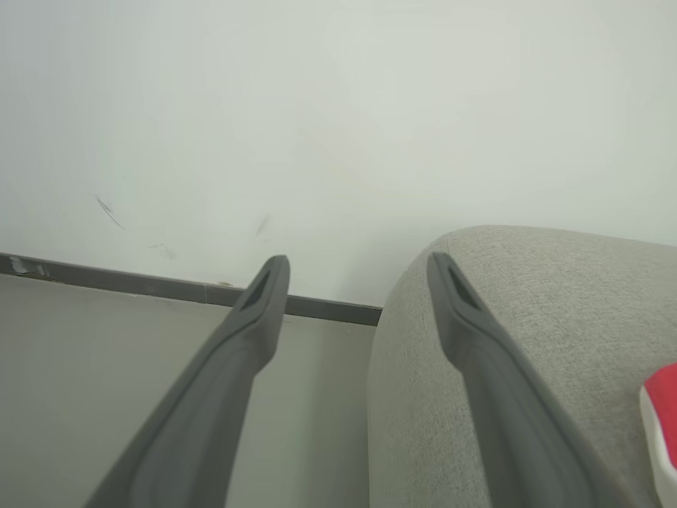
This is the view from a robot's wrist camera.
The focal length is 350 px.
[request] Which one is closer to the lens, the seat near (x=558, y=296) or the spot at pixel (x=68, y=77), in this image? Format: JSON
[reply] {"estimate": "seat near (x=558, y=296)"}
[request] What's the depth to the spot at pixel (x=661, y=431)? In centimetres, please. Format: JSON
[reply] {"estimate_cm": 13.0}
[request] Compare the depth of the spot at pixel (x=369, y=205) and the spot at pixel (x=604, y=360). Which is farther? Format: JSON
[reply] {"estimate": "spot at pixel (x=369, y=205)"}
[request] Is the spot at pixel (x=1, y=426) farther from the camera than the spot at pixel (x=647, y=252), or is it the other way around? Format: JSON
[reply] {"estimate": "spot at pixel (x=1, y=426)"}
